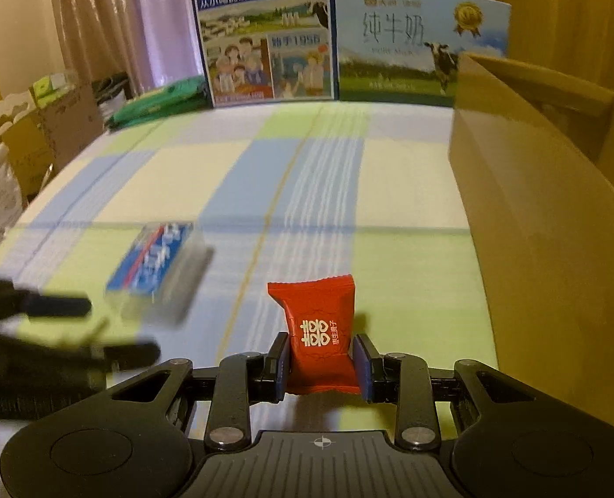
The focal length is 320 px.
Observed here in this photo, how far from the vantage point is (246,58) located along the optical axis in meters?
0.461

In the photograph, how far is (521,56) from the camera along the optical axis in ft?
1.548

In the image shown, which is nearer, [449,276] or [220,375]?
[220,375]

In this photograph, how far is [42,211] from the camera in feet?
1.169

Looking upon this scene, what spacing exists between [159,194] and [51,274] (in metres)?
0.151

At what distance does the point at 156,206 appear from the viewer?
1.058ft

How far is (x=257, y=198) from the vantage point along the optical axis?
0.312 metres

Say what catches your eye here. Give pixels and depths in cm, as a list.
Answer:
- blue-label box [159, 262]: 21.1 cm
- open brown cardboard box [555, 205]: 10.8 cm
- red candy packet [319, 332]: 13.8 cm

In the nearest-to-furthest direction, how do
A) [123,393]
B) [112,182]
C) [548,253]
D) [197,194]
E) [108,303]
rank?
[123,393] < [548,253] < [108,303] < [197,194] < [112,182]

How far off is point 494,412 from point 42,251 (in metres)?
0.423

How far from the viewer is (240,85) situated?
1.623 ft

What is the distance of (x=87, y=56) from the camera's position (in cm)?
127.5

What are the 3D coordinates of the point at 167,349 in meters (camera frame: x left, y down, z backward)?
(0.092, 0.066, -0.196)

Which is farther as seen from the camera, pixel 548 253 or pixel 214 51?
pixel 214 51

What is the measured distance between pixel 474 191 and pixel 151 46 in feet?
5.306

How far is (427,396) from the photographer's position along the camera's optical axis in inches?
2.71

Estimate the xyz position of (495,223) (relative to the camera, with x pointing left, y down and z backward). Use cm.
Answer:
(-12.2, -1.8, -18.8)

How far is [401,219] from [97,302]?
26.8 centimetres
